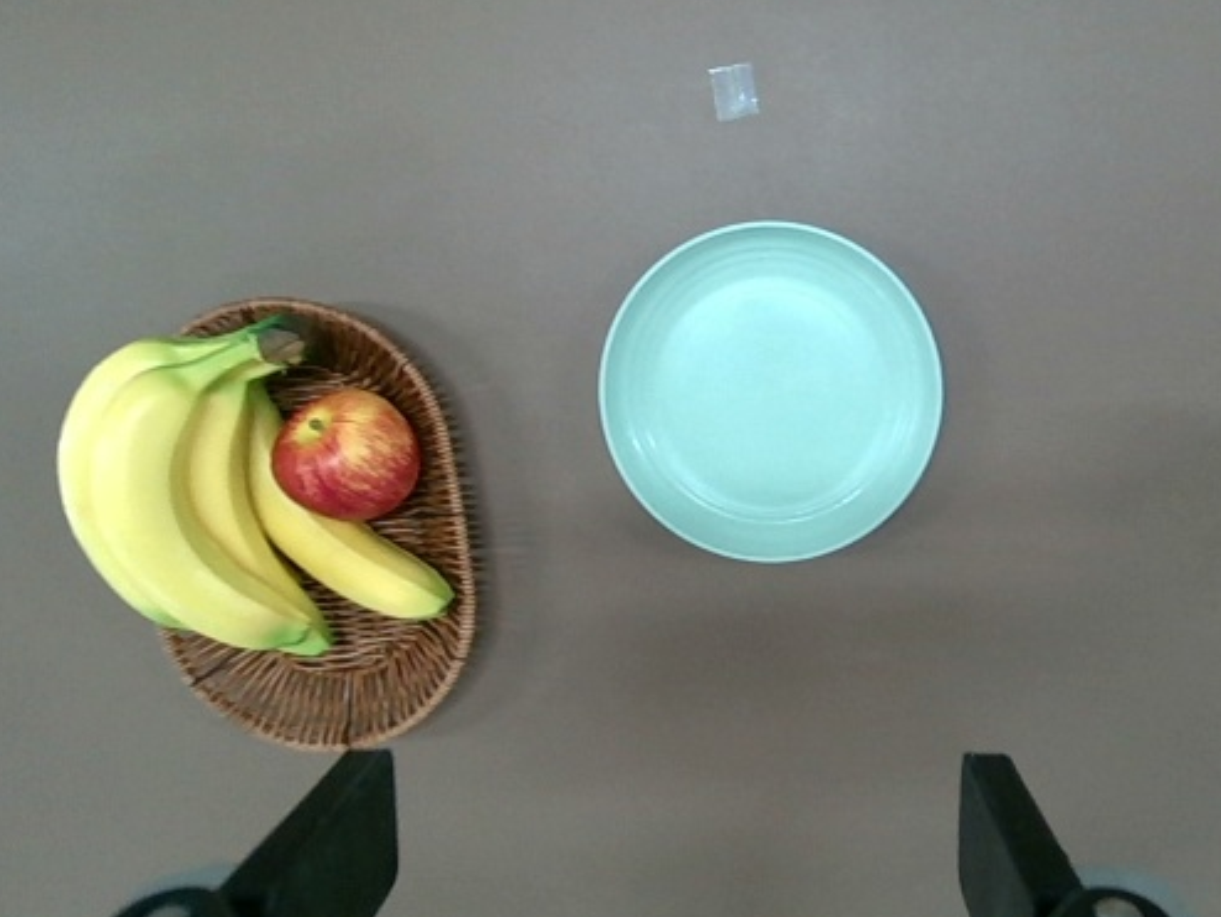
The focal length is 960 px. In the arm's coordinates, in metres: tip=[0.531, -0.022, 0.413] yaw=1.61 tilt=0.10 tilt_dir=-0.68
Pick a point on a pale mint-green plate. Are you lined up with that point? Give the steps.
Pale mint-green plate: pixel (769, 389)
Spot straight below the gripper: (770, 402)
Offset right in the image ≈ 0.000 m
Offset up in the image ≈ 0.008 m
Image right, in the arm's axes = (cos(yaw), sin(yaw)) = (cos(1.61), sin(1.61)) = (-0.039, 0.999)
Image up, in the arm's axes = (-sin(yaw), cos(yaw)) = (-0.999, -0.039)
Move = offset right · image right + offset up · image up = 0.000 · (-0.039, 0.999) + 0.008 · (-0.999, -0.039) = (-0.008, 0.000) m
Target = tip + move = (0.531, -0.022) + (-0.008, 0.000) = (0.523, -0.022) m
Length of the move = √((-0.008)² + 0.000²) = 0.008 m
Lined up (within 0.02 m)? 0.008 < 0.02, so yes
